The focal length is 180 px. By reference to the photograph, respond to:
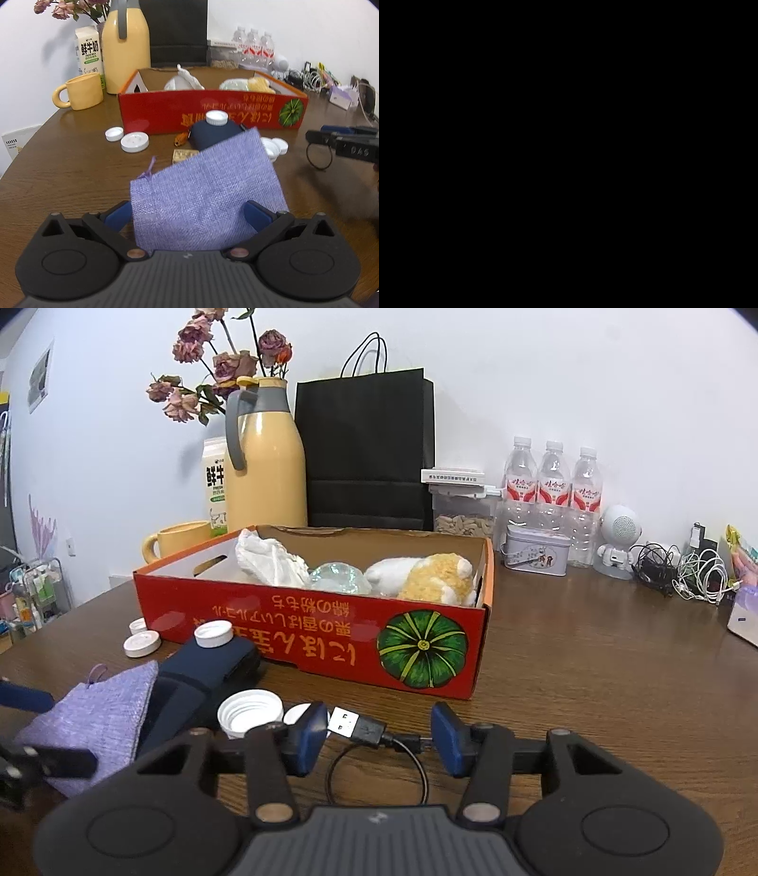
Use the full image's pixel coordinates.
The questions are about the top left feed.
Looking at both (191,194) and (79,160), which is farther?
(79,160)

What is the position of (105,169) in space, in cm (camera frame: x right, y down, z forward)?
(-10.2, 1.4, 20.2)

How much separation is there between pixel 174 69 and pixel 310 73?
69.5cm

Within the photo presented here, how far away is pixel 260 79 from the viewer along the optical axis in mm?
347

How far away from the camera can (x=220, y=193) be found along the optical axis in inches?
5.83

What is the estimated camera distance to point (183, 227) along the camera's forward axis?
134mm

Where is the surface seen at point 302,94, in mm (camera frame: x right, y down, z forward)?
(216, -120, 266)

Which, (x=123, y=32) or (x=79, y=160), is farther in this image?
(x=123, y=32)

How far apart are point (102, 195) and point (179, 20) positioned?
562 mm

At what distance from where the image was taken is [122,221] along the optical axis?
11.7 cm

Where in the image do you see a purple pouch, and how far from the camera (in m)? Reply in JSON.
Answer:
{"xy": [203, 189], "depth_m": 0.153}

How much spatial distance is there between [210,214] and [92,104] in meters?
0.391

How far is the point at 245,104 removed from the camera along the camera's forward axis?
0.249 meters

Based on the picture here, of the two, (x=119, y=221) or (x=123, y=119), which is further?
(x=123, y=119)

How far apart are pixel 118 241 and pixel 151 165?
142 millimetres

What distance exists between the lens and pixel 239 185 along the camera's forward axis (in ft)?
0.491

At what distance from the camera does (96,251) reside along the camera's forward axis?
0.054 meters

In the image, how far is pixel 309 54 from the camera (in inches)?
24.78
